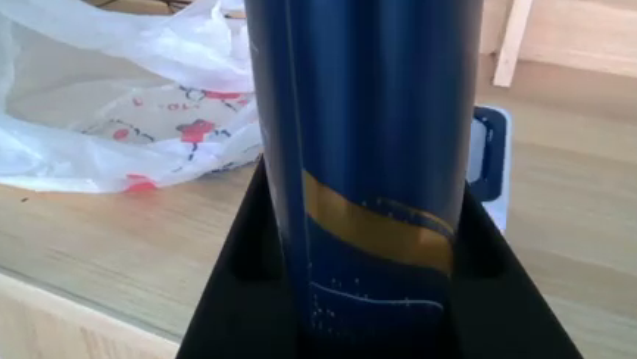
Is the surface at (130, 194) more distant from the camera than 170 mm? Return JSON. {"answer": true}
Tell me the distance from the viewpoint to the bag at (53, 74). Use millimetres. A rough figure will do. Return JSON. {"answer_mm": 469}
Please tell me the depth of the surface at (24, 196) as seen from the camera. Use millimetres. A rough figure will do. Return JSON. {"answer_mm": 355}
